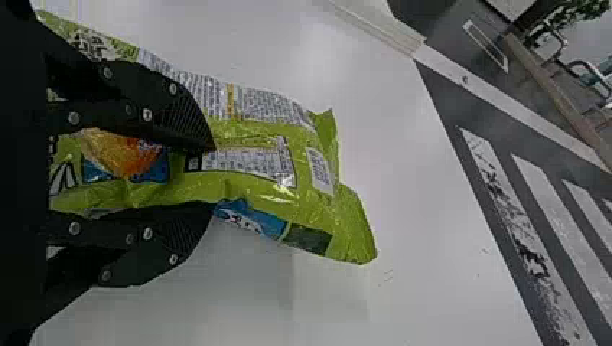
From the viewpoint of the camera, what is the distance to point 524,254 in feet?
6.601

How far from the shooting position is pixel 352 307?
244 mm

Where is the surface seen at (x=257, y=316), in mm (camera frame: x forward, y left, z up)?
(204, 35, -95)

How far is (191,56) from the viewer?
0.313 meters

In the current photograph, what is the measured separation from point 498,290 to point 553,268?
91.44 inches

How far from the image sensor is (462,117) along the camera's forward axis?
111.09 inches

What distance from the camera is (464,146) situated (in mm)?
2472

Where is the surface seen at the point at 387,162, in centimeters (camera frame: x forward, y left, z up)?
(38.4, -9.4, 1.2)

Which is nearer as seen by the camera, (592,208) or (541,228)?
(541,228)

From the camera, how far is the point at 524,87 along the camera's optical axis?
17.064 ft

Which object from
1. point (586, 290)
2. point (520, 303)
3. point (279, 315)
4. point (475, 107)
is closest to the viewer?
point (279, 315)

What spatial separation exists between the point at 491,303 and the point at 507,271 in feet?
0.236

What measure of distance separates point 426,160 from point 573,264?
2.682 meters

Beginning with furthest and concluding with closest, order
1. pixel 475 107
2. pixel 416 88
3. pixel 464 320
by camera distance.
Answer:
pixel 475 107
pixel 416 88
pixel 464 320

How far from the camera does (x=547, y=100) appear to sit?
5620 millimetres

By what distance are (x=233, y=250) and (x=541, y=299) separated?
2.251 metres

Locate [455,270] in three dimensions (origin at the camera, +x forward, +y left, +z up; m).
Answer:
(0.333, -0.154, -0.106)

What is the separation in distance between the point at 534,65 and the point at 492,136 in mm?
4664

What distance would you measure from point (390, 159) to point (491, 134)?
306.9 cm

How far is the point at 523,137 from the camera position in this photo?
136.64 inches

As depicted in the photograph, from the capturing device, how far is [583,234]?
2.772 metres

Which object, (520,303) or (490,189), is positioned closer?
(520,303)
